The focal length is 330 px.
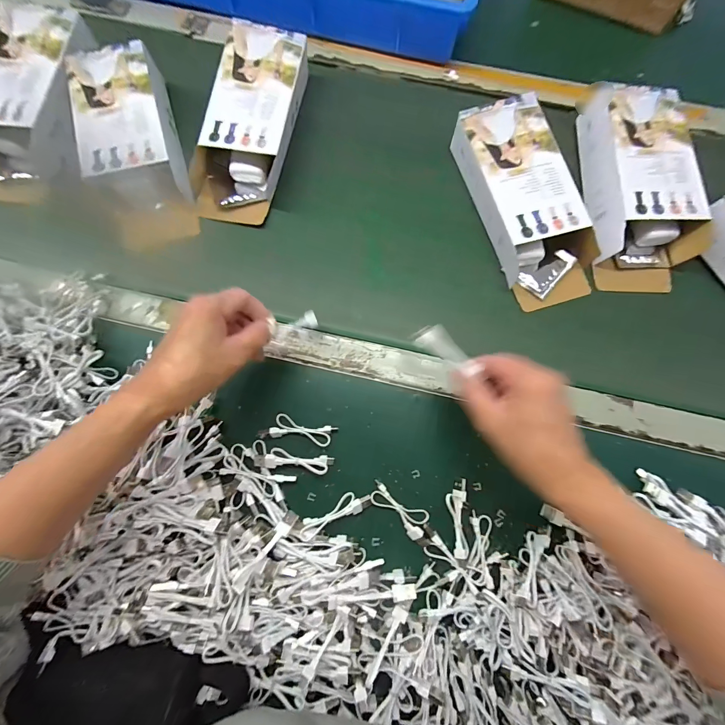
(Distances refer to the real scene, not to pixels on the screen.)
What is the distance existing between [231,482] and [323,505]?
0.313 feet

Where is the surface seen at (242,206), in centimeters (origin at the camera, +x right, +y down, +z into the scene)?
(-15.3, -19.8, 42.4)

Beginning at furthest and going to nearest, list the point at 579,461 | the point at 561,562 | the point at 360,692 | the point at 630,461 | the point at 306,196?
1. the point at 306,196
2. the point at 630,461
3. the point at 561,562
4. the point at 360,692
5. the point at 579,461

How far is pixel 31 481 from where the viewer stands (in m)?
0.21

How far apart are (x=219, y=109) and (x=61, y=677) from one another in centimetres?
57.2

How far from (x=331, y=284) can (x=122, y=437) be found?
0.35 meters

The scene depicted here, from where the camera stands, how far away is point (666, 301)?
17.87 inches

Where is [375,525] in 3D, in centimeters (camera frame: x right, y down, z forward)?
(1.4, 17.0, 34.7)

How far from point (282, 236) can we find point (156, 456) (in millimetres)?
307

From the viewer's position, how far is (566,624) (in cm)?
30.7

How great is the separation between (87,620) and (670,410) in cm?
60.8

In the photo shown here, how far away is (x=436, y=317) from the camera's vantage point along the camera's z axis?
0.55 meters

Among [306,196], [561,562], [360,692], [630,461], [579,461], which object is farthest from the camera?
[306,196]

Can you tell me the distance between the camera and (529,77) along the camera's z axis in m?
0.47

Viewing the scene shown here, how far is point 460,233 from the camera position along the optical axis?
48.8 cm

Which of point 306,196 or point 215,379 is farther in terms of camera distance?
point 306,196

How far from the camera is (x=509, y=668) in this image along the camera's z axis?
303 millimetres

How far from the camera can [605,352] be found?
512mm

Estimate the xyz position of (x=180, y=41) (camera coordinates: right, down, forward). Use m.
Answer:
(-0.277, -0.489, 0.507)

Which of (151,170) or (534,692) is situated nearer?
(534,692)

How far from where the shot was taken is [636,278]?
41.9 centimetres

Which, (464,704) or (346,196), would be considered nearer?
(464,704)

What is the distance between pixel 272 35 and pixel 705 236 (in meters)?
0.58
